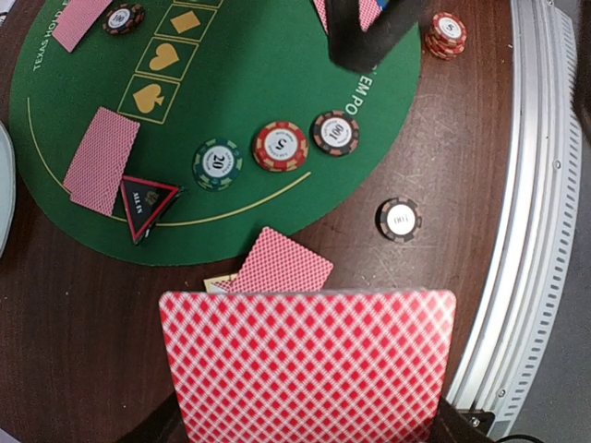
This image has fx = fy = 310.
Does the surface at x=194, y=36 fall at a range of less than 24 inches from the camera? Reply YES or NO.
YES
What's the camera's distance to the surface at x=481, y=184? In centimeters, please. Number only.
28
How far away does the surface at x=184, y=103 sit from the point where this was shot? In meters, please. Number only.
0.25
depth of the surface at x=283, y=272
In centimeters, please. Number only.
24
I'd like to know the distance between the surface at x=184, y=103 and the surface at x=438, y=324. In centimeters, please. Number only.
27
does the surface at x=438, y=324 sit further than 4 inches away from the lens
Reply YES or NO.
NO
